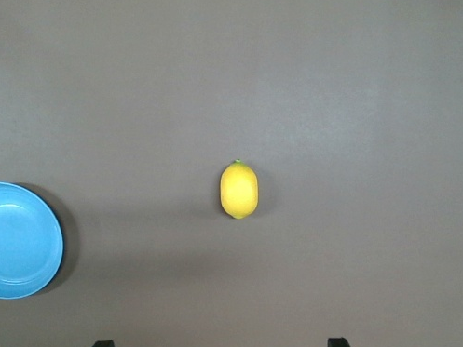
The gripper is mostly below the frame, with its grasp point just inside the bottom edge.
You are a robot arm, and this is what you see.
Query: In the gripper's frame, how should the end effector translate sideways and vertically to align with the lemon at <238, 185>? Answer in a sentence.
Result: The in-plane displacement from the gripper axis to the lemon at <238, 185> amounts to 3 mm right and 56 mm up.
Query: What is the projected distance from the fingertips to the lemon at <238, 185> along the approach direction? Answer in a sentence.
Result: The fingertips would come level with the lemon at <238, 185> after a forward move of 392 mm.
